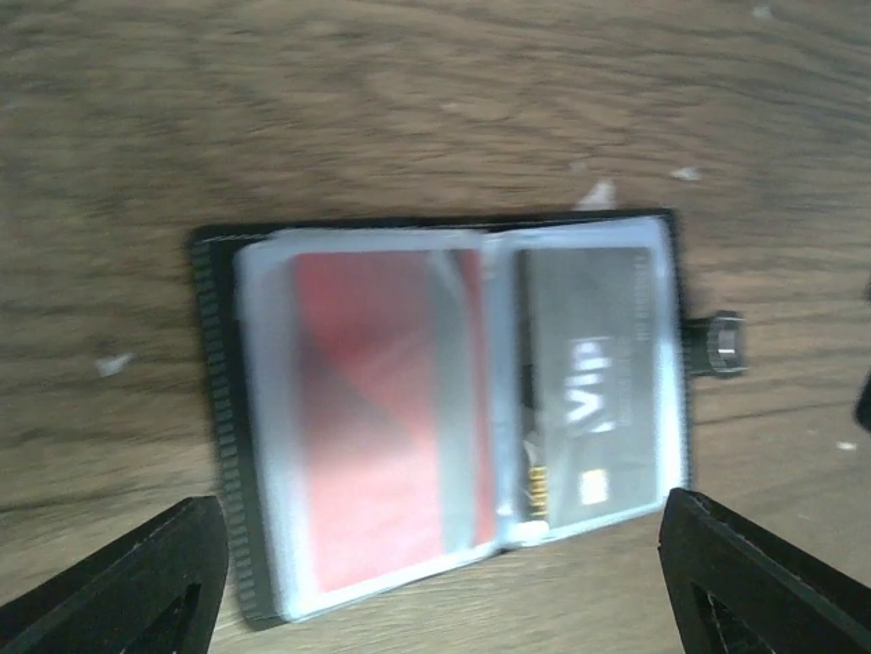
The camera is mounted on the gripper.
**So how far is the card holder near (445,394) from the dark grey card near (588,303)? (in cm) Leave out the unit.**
5.4

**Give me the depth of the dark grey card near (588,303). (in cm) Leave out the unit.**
16.4

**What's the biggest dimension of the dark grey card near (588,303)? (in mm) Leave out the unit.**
85

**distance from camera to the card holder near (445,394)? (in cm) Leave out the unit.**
14.6

